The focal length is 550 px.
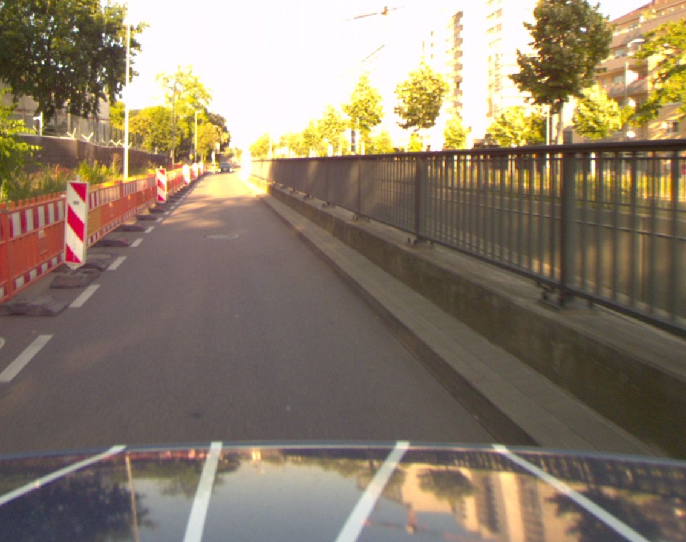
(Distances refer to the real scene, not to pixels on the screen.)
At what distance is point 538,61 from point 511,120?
31.7 m

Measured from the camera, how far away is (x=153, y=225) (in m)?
13.0

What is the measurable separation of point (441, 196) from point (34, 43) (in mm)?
36774

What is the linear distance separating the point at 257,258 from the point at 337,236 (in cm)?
135

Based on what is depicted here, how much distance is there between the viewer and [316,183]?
39.3ft

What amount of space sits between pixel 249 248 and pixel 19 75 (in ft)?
135

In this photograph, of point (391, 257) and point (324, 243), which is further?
point (324, 243)

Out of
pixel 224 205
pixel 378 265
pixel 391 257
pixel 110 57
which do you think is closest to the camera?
pixel 391 257

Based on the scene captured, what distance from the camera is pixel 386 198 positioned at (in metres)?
7.14

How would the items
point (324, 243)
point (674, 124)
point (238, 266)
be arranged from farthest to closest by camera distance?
1. point (674, 124)
2. point (324, 243)
3. point (238, 266)

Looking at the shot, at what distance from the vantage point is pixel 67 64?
35.6 meters

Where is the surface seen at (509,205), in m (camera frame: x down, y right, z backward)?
(-0.49, 1.13, -4.32)

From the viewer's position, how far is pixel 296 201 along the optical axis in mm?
13906

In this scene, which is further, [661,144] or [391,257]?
[661,144]

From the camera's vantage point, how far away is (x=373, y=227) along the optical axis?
25.7ft

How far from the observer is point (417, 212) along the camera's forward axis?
20.3 ft

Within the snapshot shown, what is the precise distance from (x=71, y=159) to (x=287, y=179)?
11092mm

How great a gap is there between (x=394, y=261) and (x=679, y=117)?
4977 cm

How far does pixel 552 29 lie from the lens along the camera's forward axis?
1431 cm

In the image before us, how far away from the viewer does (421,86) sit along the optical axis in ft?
78.5

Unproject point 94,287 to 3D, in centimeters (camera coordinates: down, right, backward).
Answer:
(27, -322, -674)

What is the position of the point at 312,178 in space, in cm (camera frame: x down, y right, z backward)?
(-208, -77, -1261)

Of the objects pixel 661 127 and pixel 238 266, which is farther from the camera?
pixel 661 127
